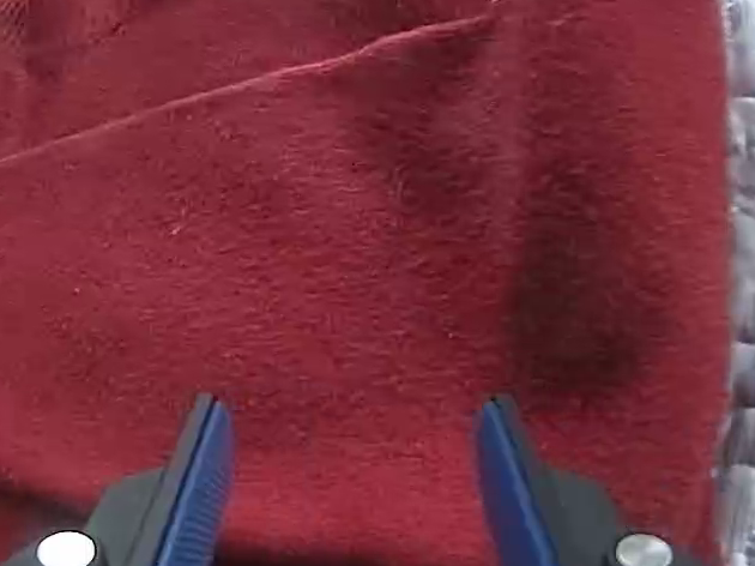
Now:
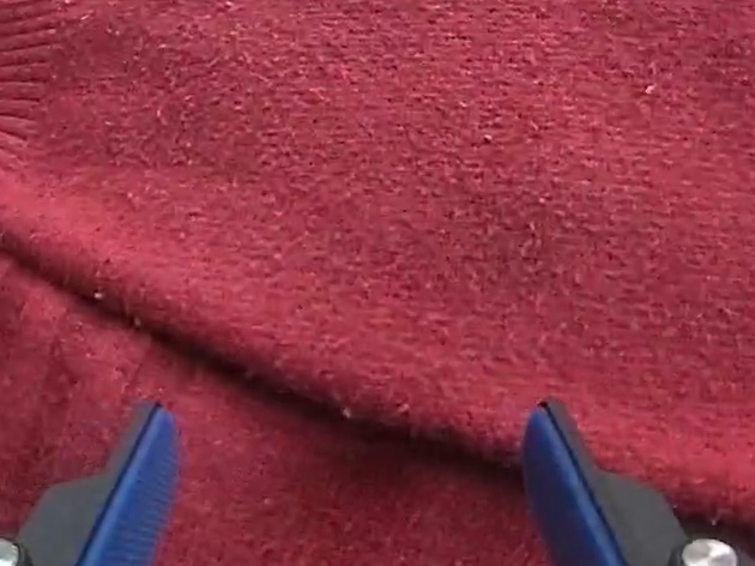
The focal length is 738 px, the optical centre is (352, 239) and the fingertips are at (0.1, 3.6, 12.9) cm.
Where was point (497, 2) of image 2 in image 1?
[97, 185]
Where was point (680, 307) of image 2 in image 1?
[171, 393]
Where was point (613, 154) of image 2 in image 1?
[145, 286]
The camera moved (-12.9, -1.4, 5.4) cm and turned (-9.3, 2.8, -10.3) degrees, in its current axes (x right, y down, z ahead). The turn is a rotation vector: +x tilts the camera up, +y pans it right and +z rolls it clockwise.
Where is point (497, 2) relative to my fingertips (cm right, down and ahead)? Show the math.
Same point in image 1: (97, 185)
Lens distortion: small
With the camera's turn undone = (97, 185) rotated by (9.3, -2.8, 10.3) degrees = (73, 10)
Parallax in x = 73 − 497 = -424 px
Pixels from centre = 73 − 352 = -279 px
Depth = (focal length × move right − pixels from centre × move ahead) / parallax = (738 × (-12.9) − (-279) × 5.4) / (-424) = (-9520.2 − (-1506.6)) / (-424) = -8013.6 / (-424) = 18.9 cm
Right of the camera ≈ 3.9 cm
Down from the camera ≈ -6.4 cm
Offset = (right, down, depth) − fingertips = (3.9, -6.4, 18.9) − (0.1, 3.6, 12.9) = (3.8, -10.0, 6.0) cm
Between the fingers? no
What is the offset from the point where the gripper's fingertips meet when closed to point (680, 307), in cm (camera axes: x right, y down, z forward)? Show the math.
Same point in image 1: (171, 393)
Lens distortion: large, but it has little effect on this depth
With the camera's turn undone = (171, 393) rotated by (9.3, -2.8, 10.3) degrees = (122, 235)
Parallax in x = 122 − 680 = -558 px
Pixels from centre = 122 − 352 = -230 px
Depth = (focal length × move right − pixels from centre × move ahead) / parallax = (738 × (-12.9) − (-230) × 5.4) / (-558) = (-9520.2 − (-1242)) / (-558) = -8278.2 / (-558) = 14.8 cm
Right of the camera ≈ 7.1 cm
Down from the camera ≈ 1.5 cm
Offset = (right, down, depth) − fingertips = (7.1, 1.5, 14.8) − (0.1, 3.6, 12.9) = (7.0, -2.1, 1.9) cm
Between the fingers? no
